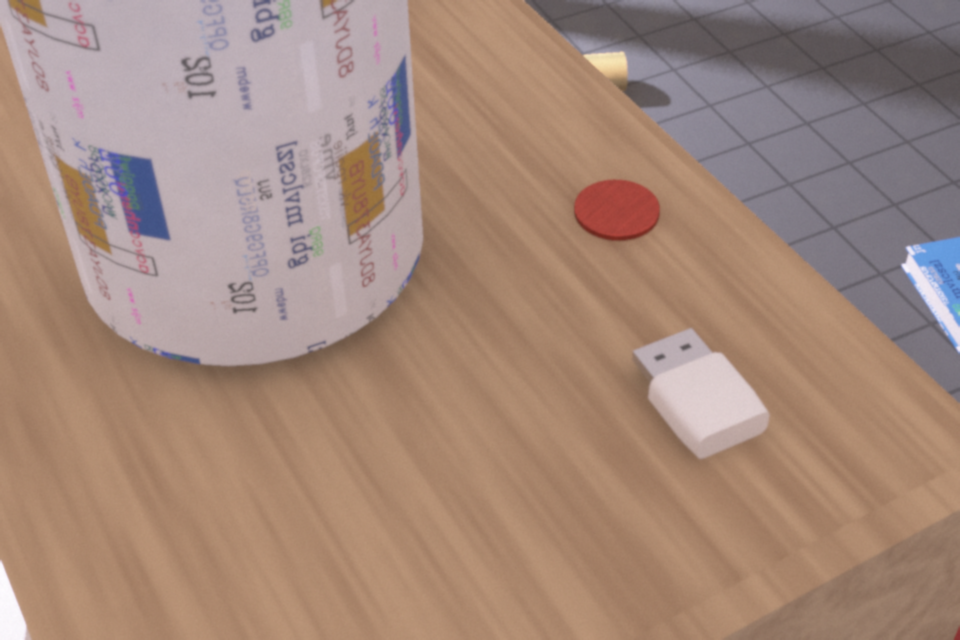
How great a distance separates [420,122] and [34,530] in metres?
0.141

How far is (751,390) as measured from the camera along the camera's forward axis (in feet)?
0.898

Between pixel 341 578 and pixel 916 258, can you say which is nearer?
pixel 341 578

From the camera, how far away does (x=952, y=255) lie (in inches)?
33.60

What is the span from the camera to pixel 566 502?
264mm

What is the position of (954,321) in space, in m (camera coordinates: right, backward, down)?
(0.280, -0.821, 0.001)

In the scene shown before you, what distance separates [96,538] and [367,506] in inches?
2.00

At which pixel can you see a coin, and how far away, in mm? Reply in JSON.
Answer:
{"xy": [617, 210], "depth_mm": 319}

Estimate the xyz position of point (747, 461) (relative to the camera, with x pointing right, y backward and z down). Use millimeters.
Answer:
(52, -270, 27)

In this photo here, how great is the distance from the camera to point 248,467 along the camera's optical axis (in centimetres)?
27.1

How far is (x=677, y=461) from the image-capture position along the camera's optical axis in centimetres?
27.0

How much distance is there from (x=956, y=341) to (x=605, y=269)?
57.4 cm

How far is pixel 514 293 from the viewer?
0.304m

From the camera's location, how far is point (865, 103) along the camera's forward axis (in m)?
0.987

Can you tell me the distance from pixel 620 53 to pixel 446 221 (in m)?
0.700

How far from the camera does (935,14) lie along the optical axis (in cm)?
106.2

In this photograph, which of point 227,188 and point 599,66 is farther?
point 599,66
